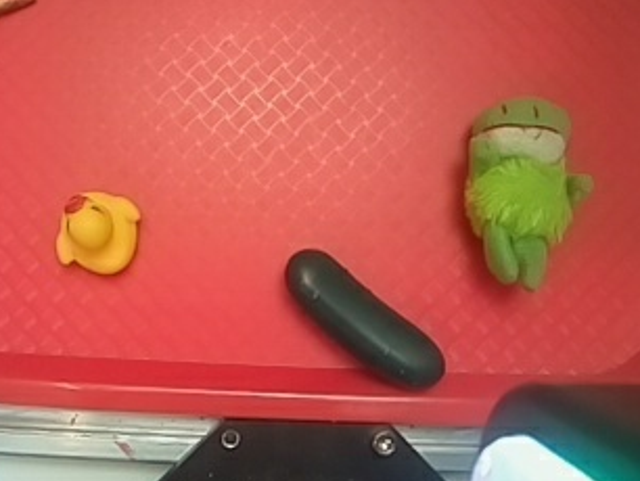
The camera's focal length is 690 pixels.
1. Where in the image can you see the green animal?
(521,189)
2. Estimate how far from the lens point (51,143) is. Report lengths in inches.
Somewhere near 11.1 inches.
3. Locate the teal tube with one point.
No teal tube in view, so I can't say.
4. Distance of point (521,65) from the lens, in inches?
Its depth is about 12.5 inches.
